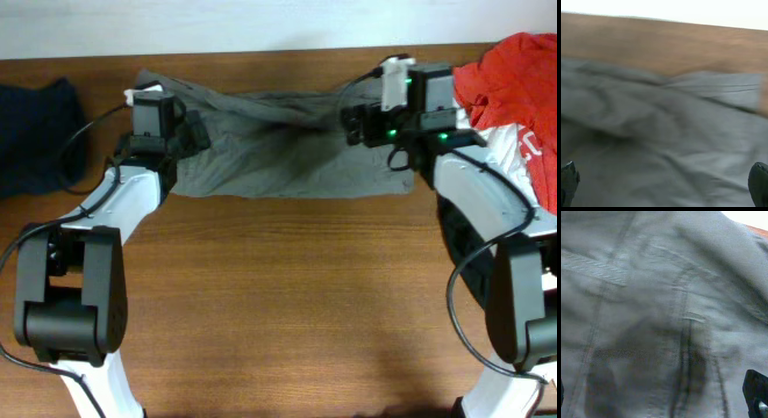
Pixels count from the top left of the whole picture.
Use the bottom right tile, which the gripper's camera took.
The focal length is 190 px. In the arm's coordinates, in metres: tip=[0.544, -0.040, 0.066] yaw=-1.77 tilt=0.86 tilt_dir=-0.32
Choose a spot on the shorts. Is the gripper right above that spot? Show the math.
Shorts: pixel (671, 297)
Spot straight below the gripper: (641, 385)
Offset right in the image ≈ 0.027 m
Offset up in the image ≈ 0.087 m
Image right, in the arm's axes = (cos(yaw), sin(yaw)) = (cos(-1.77), sin(-1.77)) = (-0.198, -0.980)
Image up, in the arm's axes = (-sin(yaw), cos(yaw)) = (0.980, -0.198)
Move = offset right · image right + offset up · image up = 0.027 · (-0.198, -0.980) + 0.087 · (0.980, -0.198) = (0.080, -0.044) m
New position = tip + move = (0.544, -0.040) + (0.080, -0.044) = (0.624, -0.084) m
Distance to move = √(0.080² + (-0.044)²) = 0.091 m
Lined up (within 0.02 m)? 0.091 ≥ 0.02, so no
